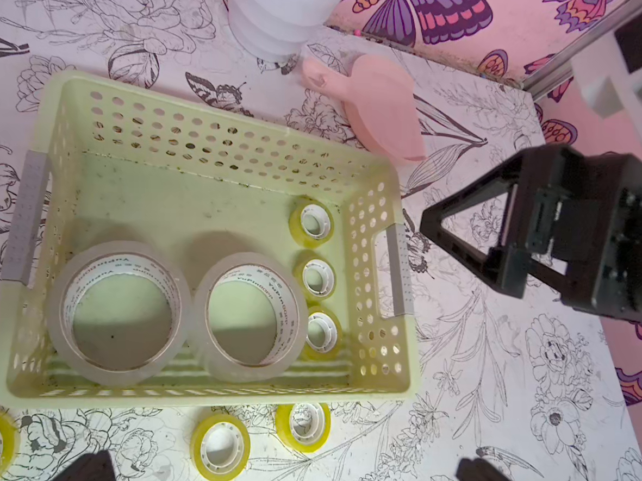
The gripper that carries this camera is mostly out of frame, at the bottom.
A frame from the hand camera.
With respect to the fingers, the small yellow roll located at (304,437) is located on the right.
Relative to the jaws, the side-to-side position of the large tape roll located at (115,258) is 0.129 m to the left.
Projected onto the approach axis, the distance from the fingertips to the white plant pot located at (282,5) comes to 0.372 m.
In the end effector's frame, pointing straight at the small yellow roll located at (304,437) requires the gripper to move down.
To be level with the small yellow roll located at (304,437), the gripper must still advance 0.168 m.
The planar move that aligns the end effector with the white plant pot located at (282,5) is 0.003 m to the left and 0.143 m up.
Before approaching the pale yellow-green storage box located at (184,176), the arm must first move 0.099 m to the left and 0.002 m up.
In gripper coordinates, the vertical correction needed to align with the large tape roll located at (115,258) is 0.030 m down.
